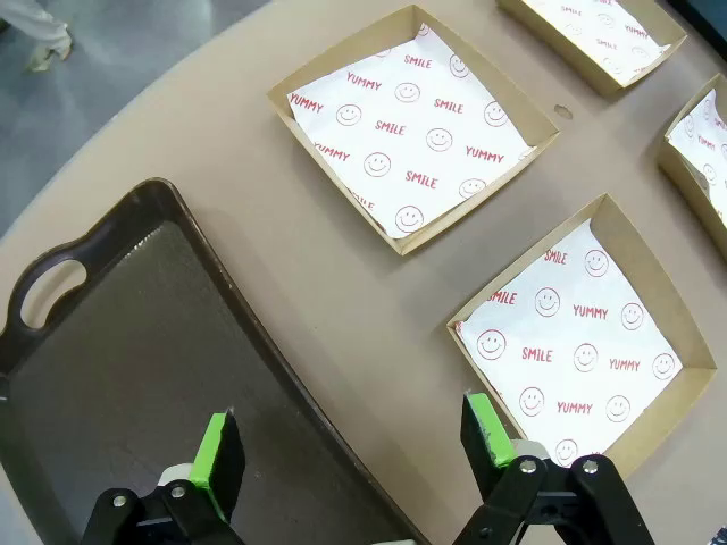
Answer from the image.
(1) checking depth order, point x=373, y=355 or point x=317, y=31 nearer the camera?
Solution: point x=373, y=355
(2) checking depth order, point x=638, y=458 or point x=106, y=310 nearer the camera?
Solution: point x=638, y=458
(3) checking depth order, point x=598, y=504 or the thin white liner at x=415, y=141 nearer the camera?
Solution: point x=598, y=504
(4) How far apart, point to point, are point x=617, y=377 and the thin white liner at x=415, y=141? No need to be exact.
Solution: 0.21 m
